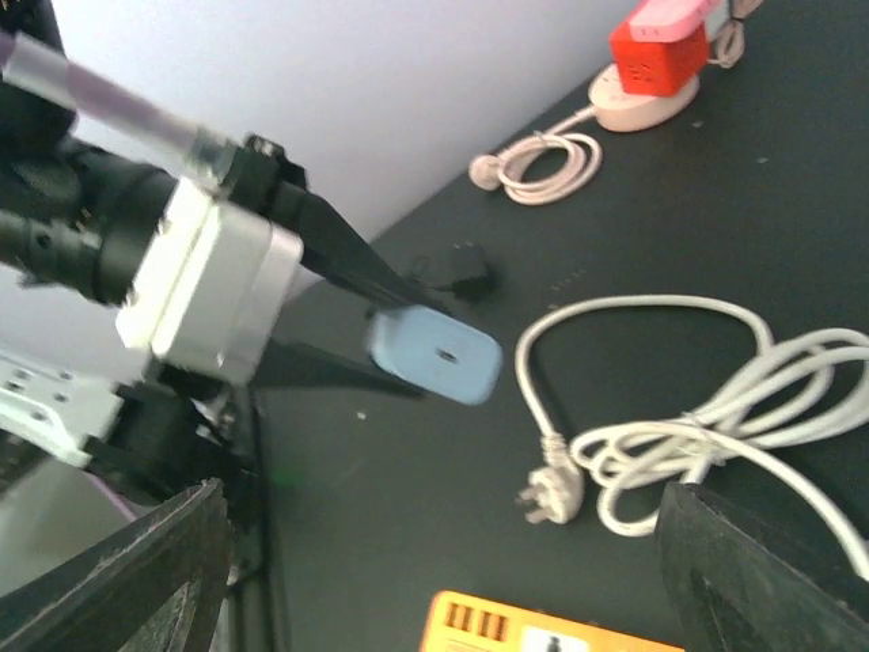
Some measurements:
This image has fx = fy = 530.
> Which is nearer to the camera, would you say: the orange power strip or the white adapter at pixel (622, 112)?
Measured from the camera, the closer of the orange power strip and the white adapter at pixel (622, 112) is the orange power strip.
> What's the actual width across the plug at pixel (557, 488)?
Measured across, the plug at pixel (557, 488) comes to 3.9 centimeters.
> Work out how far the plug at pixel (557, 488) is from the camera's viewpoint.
The depth of the plug at pixel (557, 488) is 32.5 centimeters.
